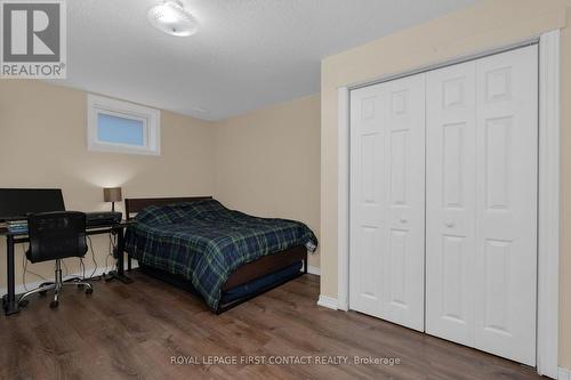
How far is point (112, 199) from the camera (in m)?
3.54
